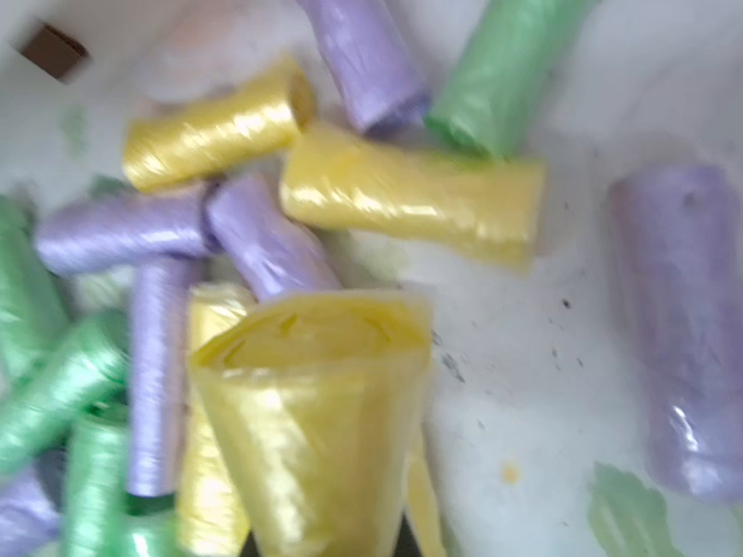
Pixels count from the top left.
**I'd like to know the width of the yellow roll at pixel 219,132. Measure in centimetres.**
approx. 3.2 cm

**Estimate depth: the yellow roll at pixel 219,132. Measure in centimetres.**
approx. 23.4 cm

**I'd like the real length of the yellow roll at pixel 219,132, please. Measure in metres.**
approx. 0.102 m

